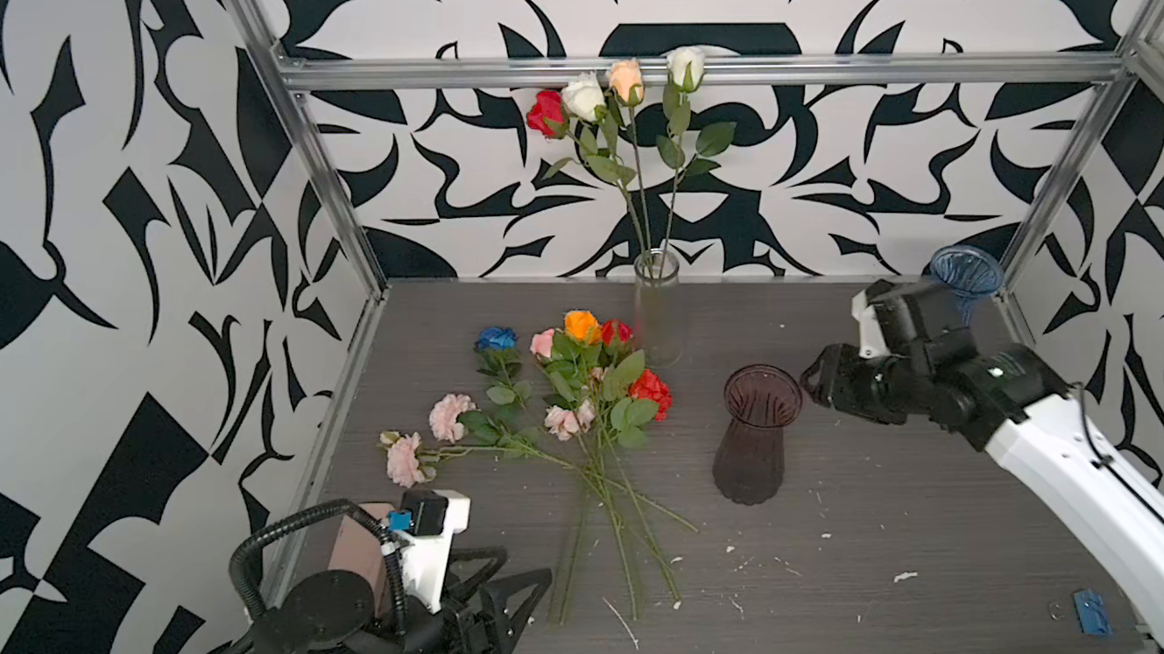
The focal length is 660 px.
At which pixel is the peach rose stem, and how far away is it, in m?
(626, 79), 0.884 m
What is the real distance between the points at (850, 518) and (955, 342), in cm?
44.1
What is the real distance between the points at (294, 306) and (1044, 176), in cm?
124.4
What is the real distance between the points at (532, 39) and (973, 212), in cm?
80.3
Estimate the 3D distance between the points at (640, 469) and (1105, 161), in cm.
85.7
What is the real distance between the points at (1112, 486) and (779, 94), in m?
0.743
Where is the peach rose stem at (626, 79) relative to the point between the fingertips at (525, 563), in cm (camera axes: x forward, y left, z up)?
25.7, -8.1, 56.2
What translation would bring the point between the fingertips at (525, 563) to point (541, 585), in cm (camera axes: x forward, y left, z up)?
-3.3, -2.1, -0.9
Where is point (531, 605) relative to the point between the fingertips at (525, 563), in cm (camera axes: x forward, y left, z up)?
-4.4, -1.4, -2.3
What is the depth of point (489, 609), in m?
0.539
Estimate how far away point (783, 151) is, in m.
1.081
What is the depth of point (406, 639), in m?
0.518
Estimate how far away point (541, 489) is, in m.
0.972
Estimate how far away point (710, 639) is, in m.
0.845
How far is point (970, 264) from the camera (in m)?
0.996
